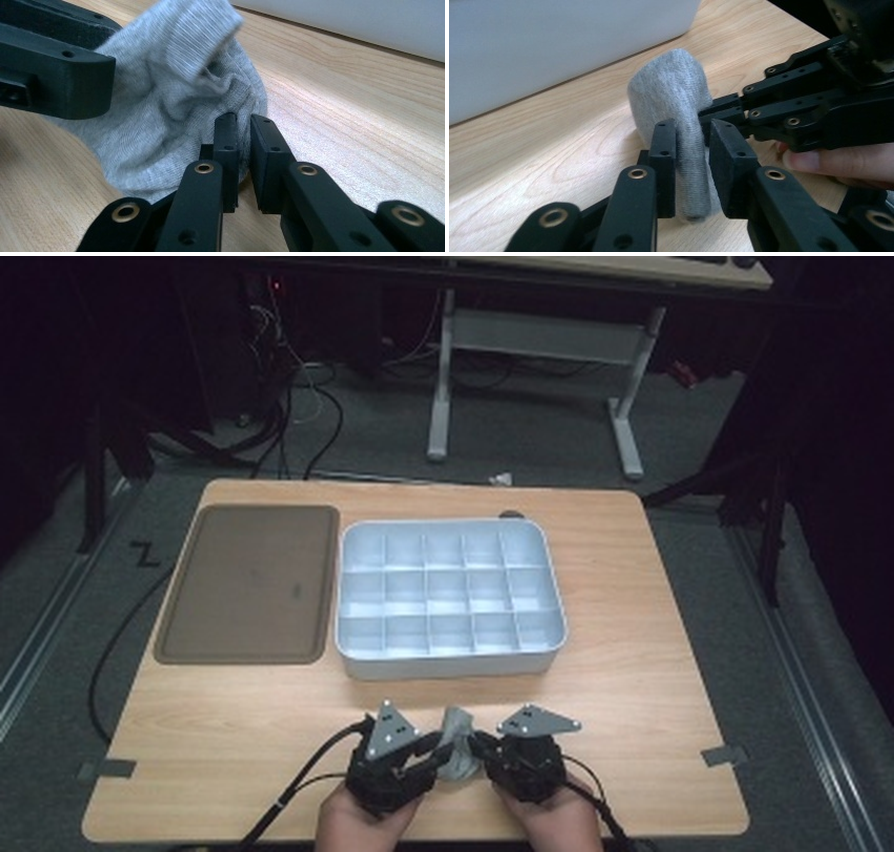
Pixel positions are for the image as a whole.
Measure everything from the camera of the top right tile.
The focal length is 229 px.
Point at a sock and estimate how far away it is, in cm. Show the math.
Pixel: (672, 89)
Edge pixels: (658, 57), (704, 219)
Apparent size = sqrt((704 - 658)^2 + (219 - 57)^2) = 168 px
Real size ≈ 9.3 cm
Depth = focal length * real size / apparent size = 229 * 9.3 / 168 = 12.7 cm
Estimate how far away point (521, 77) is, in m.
0.14
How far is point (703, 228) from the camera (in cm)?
13.6
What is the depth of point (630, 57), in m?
0.21
